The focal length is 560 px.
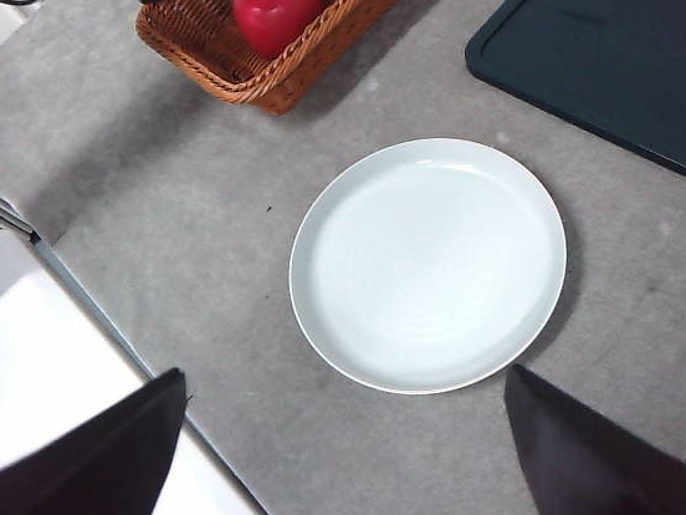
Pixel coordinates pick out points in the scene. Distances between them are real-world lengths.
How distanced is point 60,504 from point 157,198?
1.478 feet

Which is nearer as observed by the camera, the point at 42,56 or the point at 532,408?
the point at 532,408

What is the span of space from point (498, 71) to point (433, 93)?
0.172 feet

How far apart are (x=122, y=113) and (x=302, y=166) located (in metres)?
0.228

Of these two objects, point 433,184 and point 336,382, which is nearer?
point 336,382

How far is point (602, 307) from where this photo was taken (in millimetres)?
339

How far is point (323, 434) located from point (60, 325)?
26.0 centimetres

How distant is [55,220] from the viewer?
533mm

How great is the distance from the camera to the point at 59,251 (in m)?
0.514

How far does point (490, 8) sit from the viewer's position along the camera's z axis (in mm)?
463

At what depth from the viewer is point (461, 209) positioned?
39.2 cm

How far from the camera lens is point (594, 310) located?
34.0 centimetres

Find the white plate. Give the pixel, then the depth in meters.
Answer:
(426, 264), 0.384 meters

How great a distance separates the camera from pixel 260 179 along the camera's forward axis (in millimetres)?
471

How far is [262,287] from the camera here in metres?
0.426

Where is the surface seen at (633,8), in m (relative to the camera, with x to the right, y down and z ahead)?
(0.214, -0.185, 0.413)

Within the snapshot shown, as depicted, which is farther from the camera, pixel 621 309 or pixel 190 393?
pixel 190 393

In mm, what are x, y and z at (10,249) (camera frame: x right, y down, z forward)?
(-316, -8, 537)
